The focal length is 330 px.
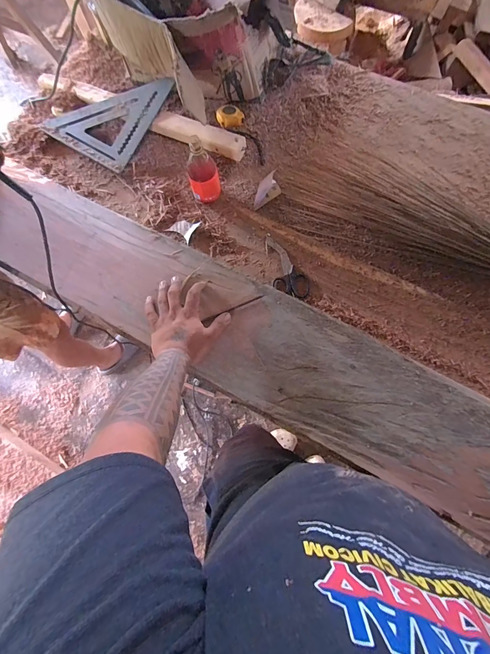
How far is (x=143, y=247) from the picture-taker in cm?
69.4

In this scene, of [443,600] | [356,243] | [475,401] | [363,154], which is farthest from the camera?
[363,154]

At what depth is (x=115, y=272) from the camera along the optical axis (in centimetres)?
68.0

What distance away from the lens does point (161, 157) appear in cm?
85.2

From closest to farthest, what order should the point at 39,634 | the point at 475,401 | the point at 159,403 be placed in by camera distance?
the point at 39,634, the point at 159,403, the point at 475,401

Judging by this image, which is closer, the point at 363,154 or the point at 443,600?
the point at 443,600

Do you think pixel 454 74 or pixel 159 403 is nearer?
pixel 159 403

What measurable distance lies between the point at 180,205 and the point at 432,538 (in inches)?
31.17

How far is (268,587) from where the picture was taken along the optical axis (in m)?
0.21

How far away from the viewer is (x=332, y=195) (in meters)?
0.82

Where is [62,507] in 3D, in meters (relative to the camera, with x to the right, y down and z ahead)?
(-0.131, 0.128, 0.248)

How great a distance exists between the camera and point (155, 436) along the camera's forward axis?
36.9 centimetres

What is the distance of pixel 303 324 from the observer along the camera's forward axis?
2.127 ft

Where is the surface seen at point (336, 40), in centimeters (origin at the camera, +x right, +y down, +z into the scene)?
(51.9, -163.0, 169.9)

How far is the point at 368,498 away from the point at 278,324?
342 millimetres

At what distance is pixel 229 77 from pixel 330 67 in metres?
0.36

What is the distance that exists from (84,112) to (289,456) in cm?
104.2

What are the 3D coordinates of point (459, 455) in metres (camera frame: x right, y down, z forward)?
(0.379, 0.223, 0.595)

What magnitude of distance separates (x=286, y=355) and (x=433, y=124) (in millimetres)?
840

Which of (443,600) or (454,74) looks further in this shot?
(454,74)

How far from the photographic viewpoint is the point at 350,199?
0.82 m

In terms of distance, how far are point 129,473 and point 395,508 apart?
0.29m

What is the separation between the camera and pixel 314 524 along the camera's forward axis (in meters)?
0.28
